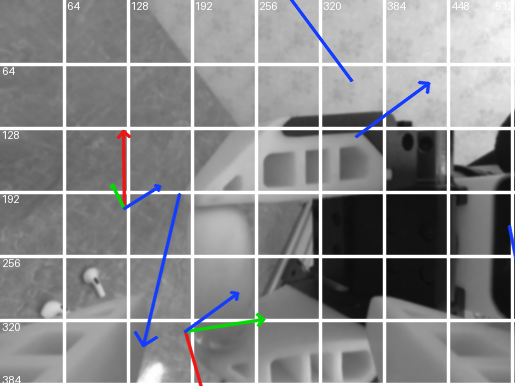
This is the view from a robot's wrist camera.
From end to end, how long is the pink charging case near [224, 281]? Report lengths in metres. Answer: 0.041
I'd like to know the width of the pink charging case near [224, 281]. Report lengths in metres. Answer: 0.020
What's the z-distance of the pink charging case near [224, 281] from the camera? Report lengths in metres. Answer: 0.087
